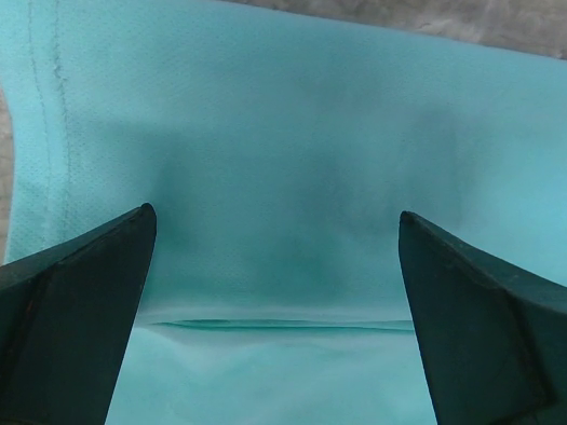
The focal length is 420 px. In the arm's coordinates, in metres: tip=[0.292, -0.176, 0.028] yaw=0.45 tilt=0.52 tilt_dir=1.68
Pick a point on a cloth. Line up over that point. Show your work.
Cloth: at (278, 136)
Going straight down, the gripper lands at: (271, 204)
Error right in the picture ≈ 0.003 m
Error up in the picture ≈ 0.026 m
Picture right, in the arm's axes = (cos(yaw), sin(yaw)) = (cos(0.45), sin(0.45)) = (0.900, 0.435)
Picture up, in the arm's axes = (-sin(yaw), cos(yaw)) = (-0.435, 0.900)
Move = error right · picture right + error up · picture up = 0.003 · (0.900, 0.435) + 0.026 · (-0.435, 0.900) = (-0.009, 0.025) m
Target = tip + move = (0.292, -0.176) + (-0.009, 0.025) = (0.283, -0.151) m
Length of the move = √((-0.009)² + 0.025²) = 0.027 m
Already lined up (within 0.02 m)? 0.027 ≥ 0.02, so no
